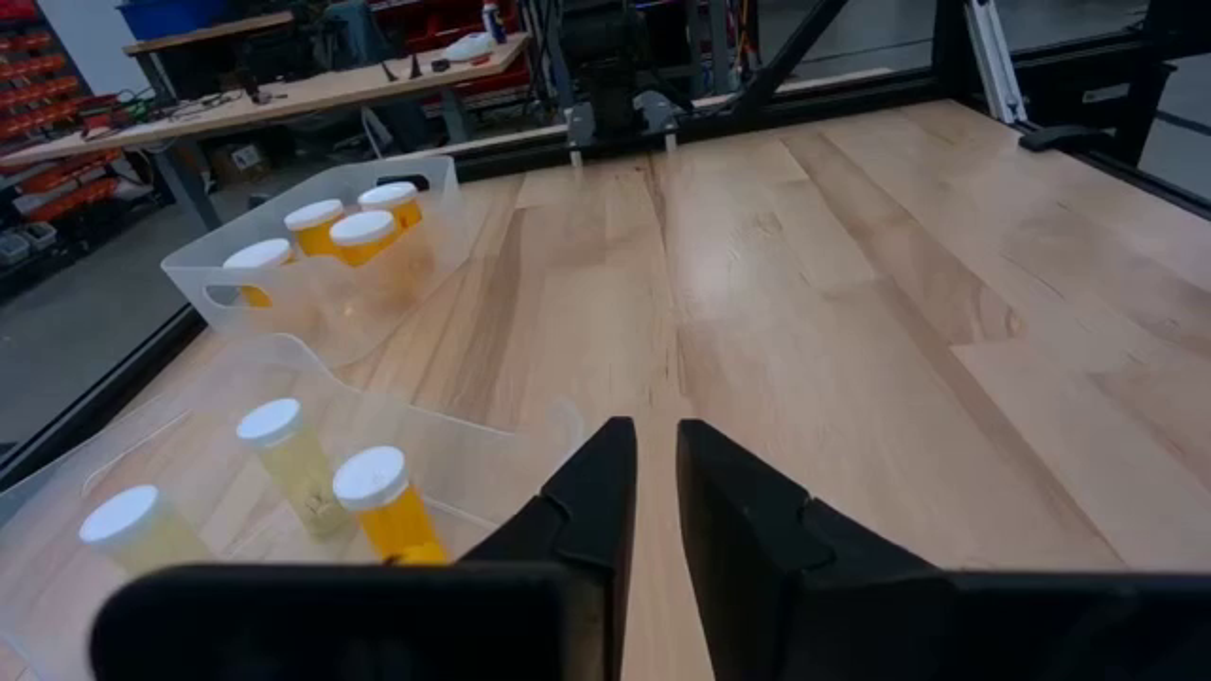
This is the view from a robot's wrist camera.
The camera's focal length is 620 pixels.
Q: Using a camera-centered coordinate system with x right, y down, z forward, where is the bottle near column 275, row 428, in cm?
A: (-14.1, 3.4, 25.7)
